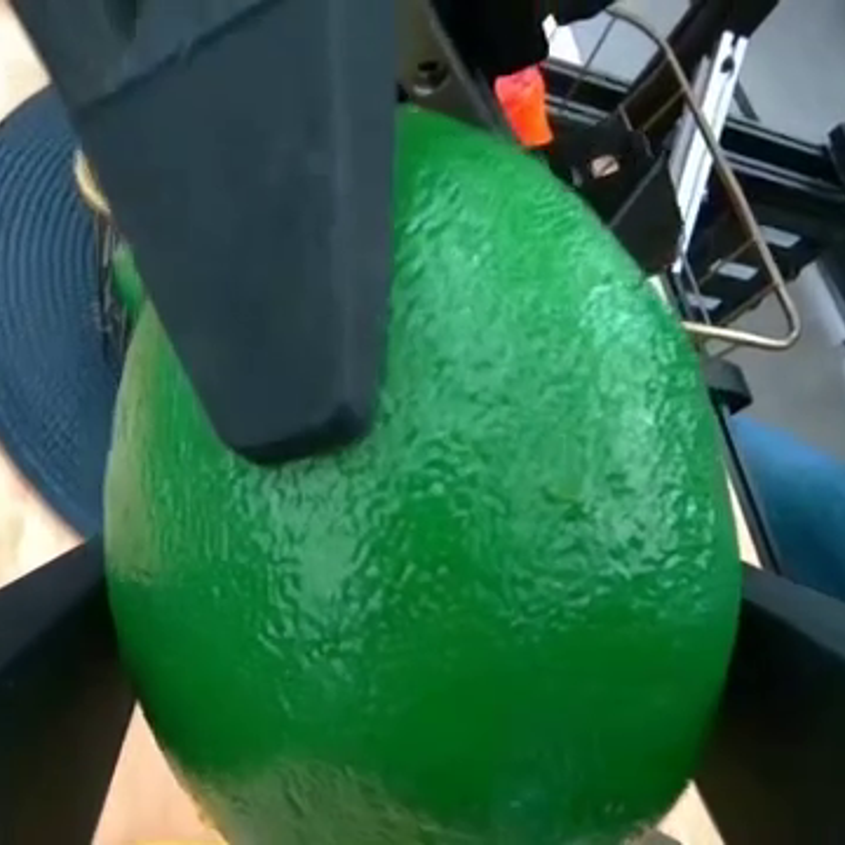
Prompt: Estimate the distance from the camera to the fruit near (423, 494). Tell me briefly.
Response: The scene depth at the fruit near (423, 494) is 6.3 cm.

